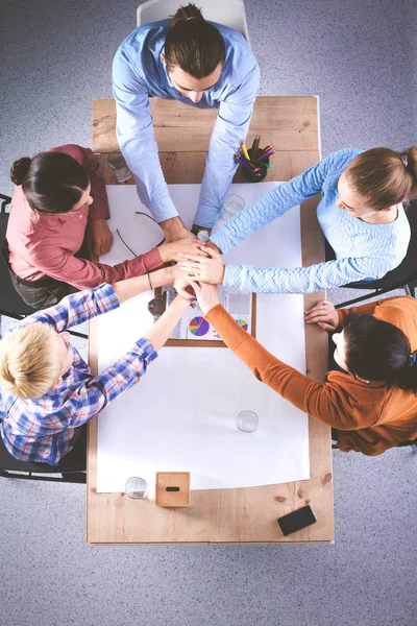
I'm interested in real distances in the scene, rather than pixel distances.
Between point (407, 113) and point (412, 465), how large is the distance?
192 centimetres

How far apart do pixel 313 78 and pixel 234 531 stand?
2426 millimetres

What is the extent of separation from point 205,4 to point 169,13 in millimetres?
139

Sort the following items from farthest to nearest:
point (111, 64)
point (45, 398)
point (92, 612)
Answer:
point (111, 64), point (92, 612), point (45, 398)

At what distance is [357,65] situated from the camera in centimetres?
281

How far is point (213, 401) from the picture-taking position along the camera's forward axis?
66.3 inches

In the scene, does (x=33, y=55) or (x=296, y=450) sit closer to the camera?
(x=296, y=450)

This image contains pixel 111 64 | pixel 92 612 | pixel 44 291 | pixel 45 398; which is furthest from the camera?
pixel 111 64

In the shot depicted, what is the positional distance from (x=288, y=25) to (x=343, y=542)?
2.81m

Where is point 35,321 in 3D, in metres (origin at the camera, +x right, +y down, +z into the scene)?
(-0.57, 0.03, 1.62)

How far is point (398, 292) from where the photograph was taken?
102 inches

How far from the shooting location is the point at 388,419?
1.62 meters

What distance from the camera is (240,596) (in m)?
2.34

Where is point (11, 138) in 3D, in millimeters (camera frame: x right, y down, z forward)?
(-1100, -977, 2752)

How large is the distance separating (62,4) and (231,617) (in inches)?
134

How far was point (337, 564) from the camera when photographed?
7.77 ft

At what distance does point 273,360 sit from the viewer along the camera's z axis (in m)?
1.61

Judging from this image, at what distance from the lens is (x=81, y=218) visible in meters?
1.74

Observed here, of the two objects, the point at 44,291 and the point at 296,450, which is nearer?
the point at 296,450

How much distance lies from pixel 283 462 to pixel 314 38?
242cm

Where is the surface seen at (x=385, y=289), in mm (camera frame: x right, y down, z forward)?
(765, -102, 2129)

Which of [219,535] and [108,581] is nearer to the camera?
[219,535]

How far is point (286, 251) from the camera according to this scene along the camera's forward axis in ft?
5.89
